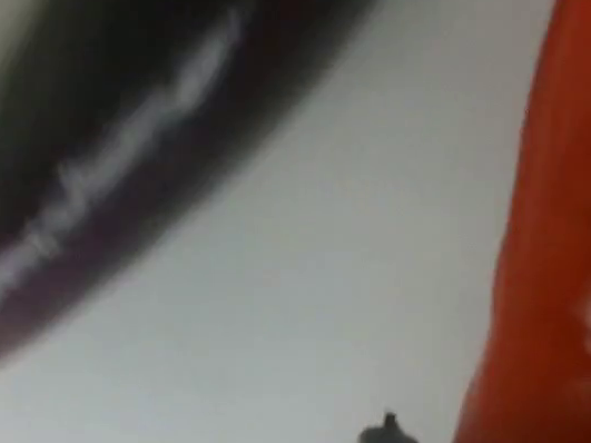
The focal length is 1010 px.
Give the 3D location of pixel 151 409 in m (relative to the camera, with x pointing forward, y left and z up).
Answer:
(0.215, 0.031, -0.041)

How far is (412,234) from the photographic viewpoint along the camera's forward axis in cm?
19.5

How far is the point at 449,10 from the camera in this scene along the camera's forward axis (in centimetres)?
18.2

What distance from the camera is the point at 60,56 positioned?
0.495 feet

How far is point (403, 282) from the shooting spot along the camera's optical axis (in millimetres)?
199

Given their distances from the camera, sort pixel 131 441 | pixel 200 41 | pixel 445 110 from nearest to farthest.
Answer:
pixel 200 41 < pixel 445 110 < pixel 131 441

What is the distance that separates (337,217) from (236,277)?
0.024 meters

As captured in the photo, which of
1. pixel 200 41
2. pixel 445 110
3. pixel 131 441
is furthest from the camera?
pixel 131 441

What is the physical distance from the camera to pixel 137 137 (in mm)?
153

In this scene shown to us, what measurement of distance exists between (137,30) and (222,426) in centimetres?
9.9

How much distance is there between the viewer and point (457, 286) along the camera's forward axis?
0.648 ft

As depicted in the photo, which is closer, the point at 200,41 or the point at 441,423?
the point at 200,41

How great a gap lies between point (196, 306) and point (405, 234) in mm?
45

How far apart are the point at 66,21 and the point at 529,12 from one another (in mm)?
80

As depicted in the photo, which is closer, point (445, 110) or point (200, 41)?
point (200, 41)

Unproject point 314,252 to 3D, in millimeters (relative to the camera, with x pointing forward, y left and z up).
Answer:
(200, -4, -6)

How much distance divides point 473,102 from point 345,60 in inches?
0.95

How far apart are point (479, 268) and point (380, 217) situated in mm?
21

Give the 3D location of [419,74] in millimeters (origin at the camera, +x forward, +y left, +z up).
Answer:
(187, -22, 27)

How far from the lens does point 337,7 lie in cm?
14.8

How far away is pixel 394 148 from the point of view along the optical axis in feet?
0.628

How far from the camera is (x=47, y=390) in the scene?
0.218 meters
